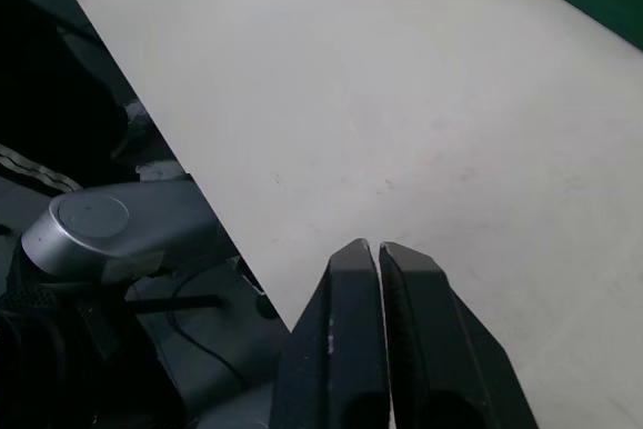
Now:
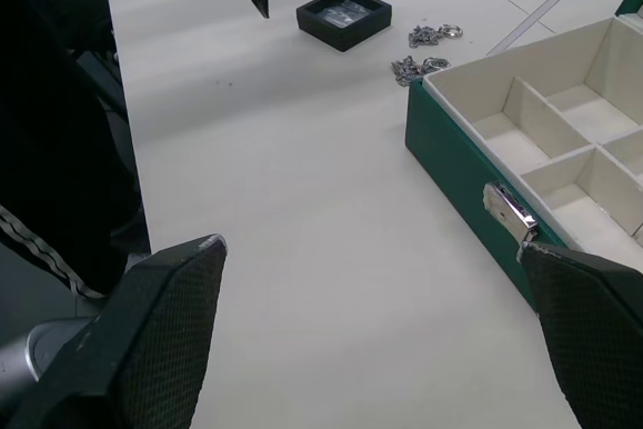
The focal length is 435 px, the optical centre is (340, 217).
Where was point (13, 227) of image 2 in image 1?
[12, 160]
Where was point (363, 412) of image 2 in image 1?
[372, 124]
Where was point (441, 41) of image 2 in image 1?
out of view
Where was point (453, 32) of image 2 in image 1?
out of view
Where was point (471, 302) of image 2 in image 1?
out of view
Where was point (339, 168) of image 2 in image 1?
out of view
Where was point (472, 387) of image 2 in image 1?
[479, 67]
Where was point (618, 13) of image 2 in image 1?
out of view
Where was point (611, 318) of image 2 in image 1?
on the gripper
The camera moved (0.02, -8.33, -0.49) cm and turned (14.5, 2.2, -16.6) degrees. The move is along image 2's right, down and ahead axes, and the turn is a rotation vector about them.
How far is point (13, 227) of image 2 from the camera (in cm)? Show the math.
Match in image 1: (12, 160)
Lens distortion: small
Corrected for the turn = (12, 160) rotated by (-14.5, -2.2, 16.6) degrees = (10, 175)
Shift in y = 175 - 227 = -52 px
Pixels from centre = 175 - 217 = -42 px
Depth = (focal length * move down - pixels from centre * move ahead) / shift = (435 * (-8.33) - (-42) * (-0.49)) / (-52) = (-3623.55 - 20.58) / (-52) = -3644.13 / (-52) = 70.1 cm
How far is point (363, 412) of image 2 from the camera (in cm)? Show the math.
Match in image 1: (372, 124)
Lens distortion: small
Corrected for the turn = (372, 124) rotated by (-14.5, -2.2, 16.6) degrees = (364, 244)
Shift in y = 244 - 412 = -168 px
Pixels from centre = 244 - 217 = 27 px
Depth = (focal length * move down - pixels from centre * move ahead) / shift = (435 * (-8.33) - 27 * (-0.49)) / (-168) = (-3623.55 - (-13.23)) / (-168) = -3610.32 / (-168) = 21.5 cm
